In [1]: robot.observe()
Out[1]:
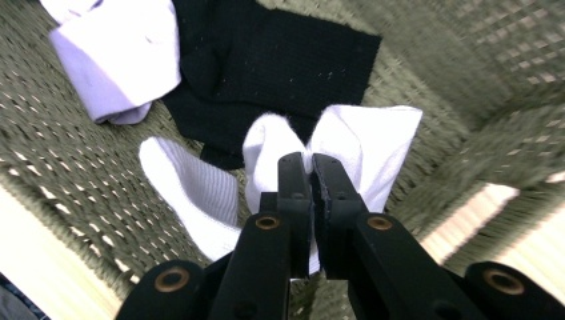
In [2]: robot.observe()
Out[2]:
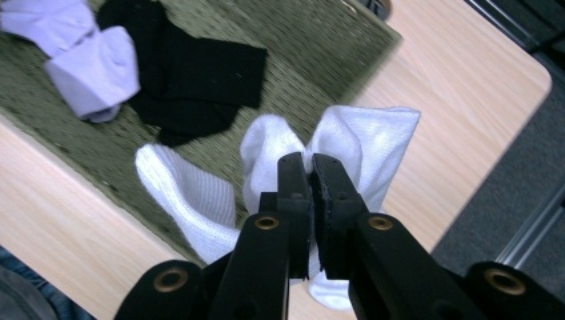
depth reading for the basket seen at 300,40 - 14 in
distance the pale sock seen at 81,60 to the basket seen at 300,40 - 10 in
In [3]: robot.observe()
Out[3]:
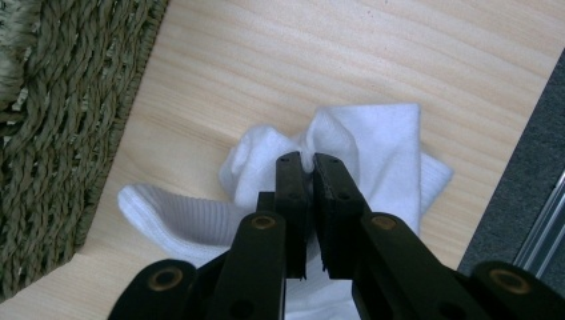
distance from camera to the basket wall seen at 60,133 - 5 in
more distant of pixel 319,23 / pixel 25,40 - pixel 319,23
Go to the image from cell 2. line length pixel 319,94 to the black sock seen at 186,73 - 6 in
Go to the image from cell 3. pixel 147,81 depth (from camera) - 6 in
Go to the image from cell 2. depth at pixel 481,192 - 41 in
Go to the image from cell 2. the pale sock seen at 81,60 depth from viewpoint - 13 in
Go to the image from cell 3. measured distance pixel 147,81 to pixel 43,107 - 2 in
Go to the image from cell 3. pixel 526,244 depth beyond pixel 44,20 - 31 in
